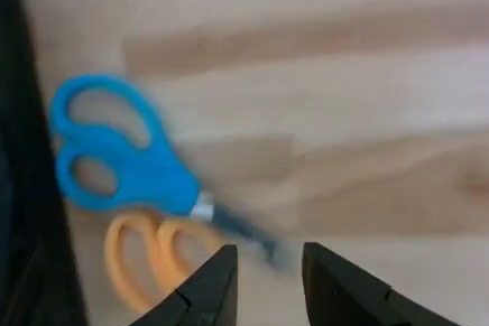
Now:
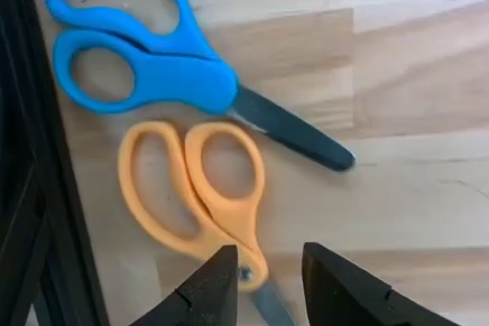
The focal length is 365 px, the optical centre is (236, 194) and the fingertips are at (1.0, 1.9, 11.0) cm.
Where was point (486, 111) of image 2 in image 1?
[406, 223]
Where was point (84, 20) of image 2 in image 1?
[81, 134]
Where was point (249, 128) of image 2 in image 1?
[209, 226]
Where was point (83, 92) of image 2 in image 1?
[79, 189]
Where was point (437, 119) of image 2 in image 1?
[366, 226]
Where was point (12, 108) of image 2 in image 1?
[21, 207]
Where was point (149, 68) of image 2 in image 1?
[130, 174]
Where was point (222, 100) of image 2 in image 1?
[187, 202]
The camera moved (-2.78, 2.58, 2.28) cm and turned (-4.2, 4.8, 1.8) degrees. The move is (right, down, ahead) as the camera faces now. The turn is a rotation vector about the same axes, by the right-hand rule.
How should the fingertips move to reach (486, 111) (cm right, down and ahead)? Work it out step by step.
Same point in image 1: (406, 223)
Lens distortion: small
With the camera's turn undone = (406, 223) rotated by (4.2, -4.8, -1.8) degrees = (370, 191)
Disparity in x = 370 - 486 = -116 px
Pixels from centre = 370 - 236 = 134 px
Depth = (focal length * move right - pixels from centre * move ahead) / disparity = (365 * (-2.78) - 134 * 2.28) / (-116) = (-1014.7 - 305.52) / (-116) = -1320.22 / (-116) = 11.4 cm
Right of the camera = (x - centre x) * depth / focal length = (486 - 236) * 11.4 / 365 = 7.8 cm
Down from the camera = (y - centre y) * depth / focal length = (111 - 194) * 11.4 / 365 = -2.6 cm
Offset = (right, down, depth) - fingertips = (7.8, -2.6, 11.4) - (1.0, 1.9, 11.0) = (6.8, -4.5, 0.4) cm
If I closed now, would that point be between the fingertips? no
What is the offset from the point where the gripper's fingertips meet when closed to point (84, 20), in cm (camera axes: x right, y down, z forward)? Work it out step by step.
Same point in image 1: (81, 134)
Lens distortion: small
With the camera's turn undone = (81, 134) rotated by (4.2, -4.8, -1.8) degrees = (38, 109)
Disparity in y = 109 - 20 = 89 px
Pixels from centre = 109 - 194 = -85 px
Depth = (focal length * move down - pixels from centre * move ahead) / disparity = (365 * 2.58 - (-85) * 2.28) / 89 = (941.7 - (-193.8)) / 89 = 1135.5 / 89 = 12.8 cm
Right of the camera = (x - centre x) * depth / focal length = (84 - 236) * 12.8 / 365 = -5.3 cm
Down from the camera = (y - centre y) * depth / focal length = (20 - 194) * 12.8 / 365 = -6.1 cm
Offset = (right, down, depth) - fingertips = (-5.3, -6.1, 12.8) - (1.0, 1.9, 11.0) = (-6.3, -8.0, 1.8) cm
If I closed now, would that point be between the fingertips? no
